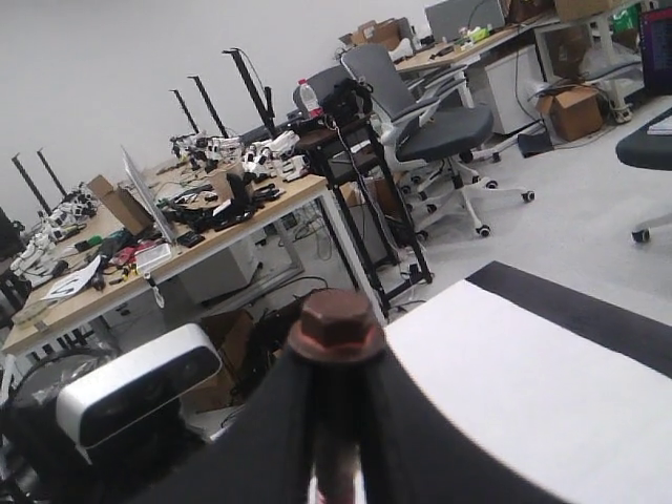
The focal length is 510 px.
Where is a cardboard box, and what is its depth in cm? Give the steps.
Location: (118, 200)
Edge pixels: (96, 178), (145, 228)
Size in the image = sqrt((145 - 96)^2 + (228 - 178)^2) = 70 px
Actual size: about 27.7 cm
Distance from the camera = focal length * actual size / size in the image = 510 * 27.7 / 70 = 201.8 cm
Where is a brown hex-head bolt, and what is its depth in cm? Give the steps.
Location: (337, 330)
Edge pixels: (337, 290), (337, 362)
Size in the image = 362 - 290 = 72 px
Actual size: about 1.5 cm
Distance from the camera = focal length * actual size / size in the image = 510 * 1.5 / 72 = 10.6 cm
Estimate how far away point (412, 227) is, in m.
2.59
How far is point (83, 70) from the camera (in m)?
3.88
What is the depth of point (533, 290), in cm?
82.7
